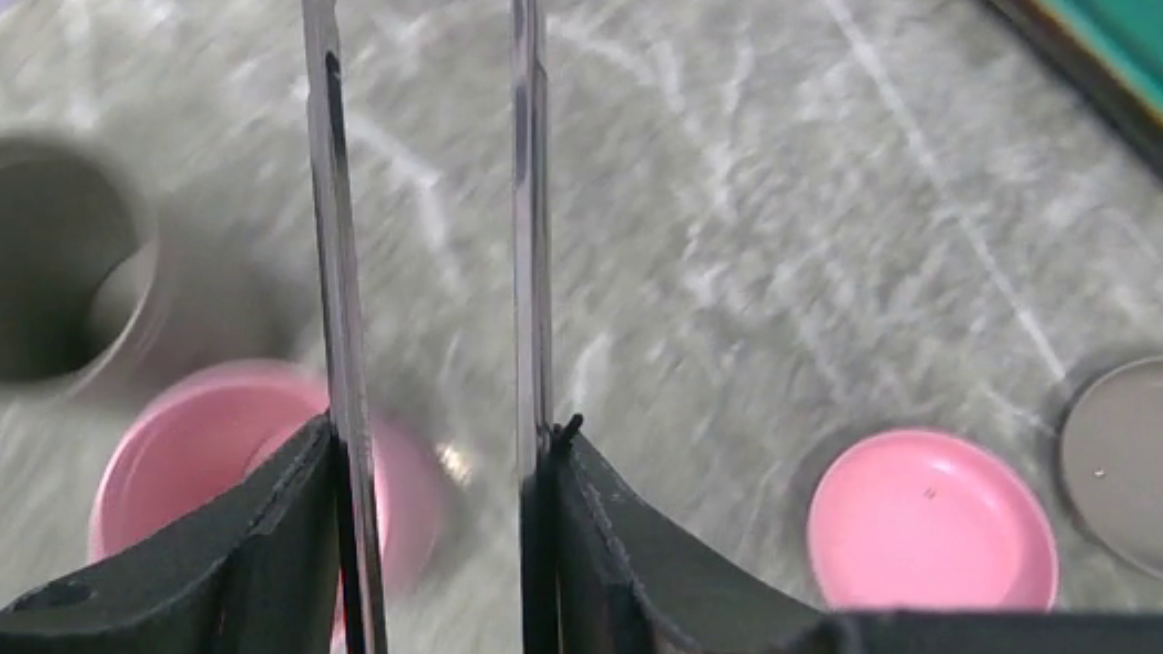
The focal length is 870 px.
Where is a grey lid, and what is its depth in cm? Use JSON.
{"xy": [1133, 426], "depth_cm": 43.0}
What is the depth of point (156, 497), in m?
0.307
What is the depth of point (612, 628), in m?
0.070
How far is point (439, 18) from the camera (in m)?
0.495
